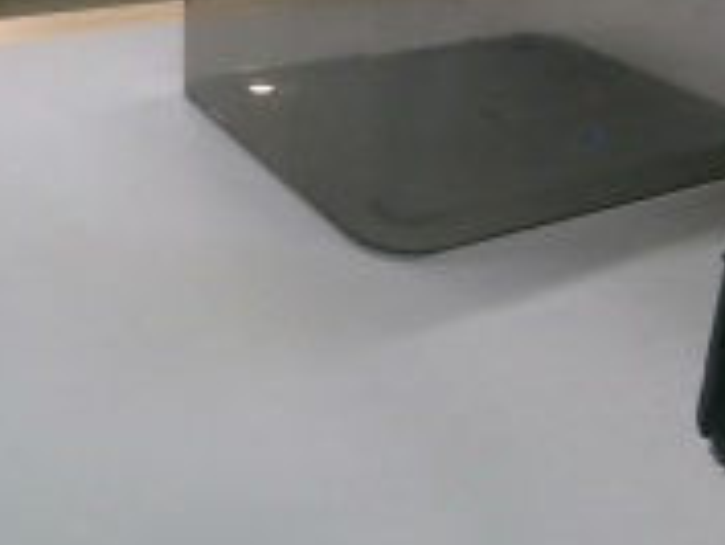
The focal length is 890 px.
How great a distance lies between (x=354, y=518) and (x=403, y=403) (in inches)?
1.60

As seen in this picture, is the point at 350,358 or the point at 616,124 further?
the point at 616,124

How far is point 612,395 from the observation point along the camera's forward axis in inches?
9.76

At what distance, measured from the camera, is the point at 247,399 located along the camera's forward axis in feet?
0.737

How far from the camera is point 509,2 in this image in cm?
25.3

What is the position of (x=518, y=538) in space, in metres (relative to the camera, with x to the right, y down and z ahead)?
(0.032, 0.057, 0.203)

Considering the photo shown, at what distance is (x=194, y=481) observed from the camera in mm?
200

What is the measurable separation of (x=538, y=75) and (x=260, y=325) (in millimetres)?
112

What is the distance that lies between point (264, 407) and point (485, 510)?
5.6 cm

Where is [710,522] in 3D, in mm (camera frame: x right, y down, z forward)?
(75, 55, 217)

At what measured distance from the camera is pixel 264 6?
30.3 centimetres

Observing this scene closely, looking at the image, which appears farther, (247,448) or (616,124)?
(616,124)

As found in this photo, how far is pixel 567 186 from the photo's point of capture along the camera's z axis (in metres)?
0.311

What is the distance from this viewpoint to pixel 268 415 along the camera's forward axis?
0.726ft

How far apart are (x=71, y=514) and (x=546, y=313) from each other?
0.151 m

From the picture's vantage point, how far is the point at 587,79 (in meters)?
0.288

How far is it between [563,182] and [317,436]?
0.449ft

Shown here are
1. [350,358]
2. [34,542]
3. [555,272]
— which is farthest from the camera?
[555,272]

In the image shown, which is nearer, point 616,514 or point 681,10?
point 616,514

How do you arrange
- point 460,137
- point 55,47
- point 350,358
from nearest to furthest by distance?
point 350,358 < point 460,137 < point 55,47

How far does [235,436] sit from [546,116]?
143 millimetres

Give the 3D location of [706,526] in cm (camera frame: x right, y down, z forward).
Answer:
(7.4, 5.6, 21.6)

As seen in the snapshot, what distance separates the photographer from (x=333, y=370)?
0.786 feet
